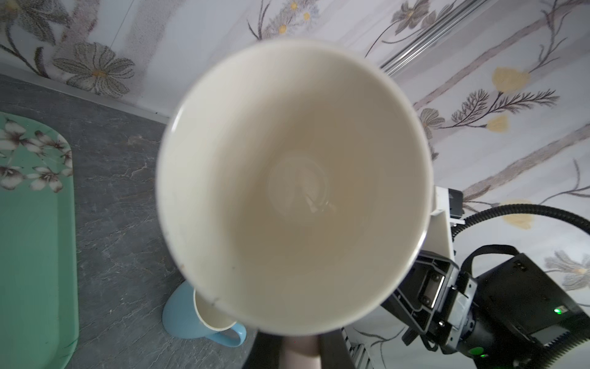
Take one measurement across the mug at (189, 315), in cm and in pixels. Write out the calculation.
Actual span: about 11.0 cm
Edges: (168, 299), (227, 346)
Apparent span = sqrt((227 - 168)^2 + (346 - 299)^2) = 75 px
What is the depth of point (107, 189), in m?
0.324
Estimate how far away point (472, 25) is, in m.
0.619
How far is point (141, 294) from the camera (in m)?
0.297
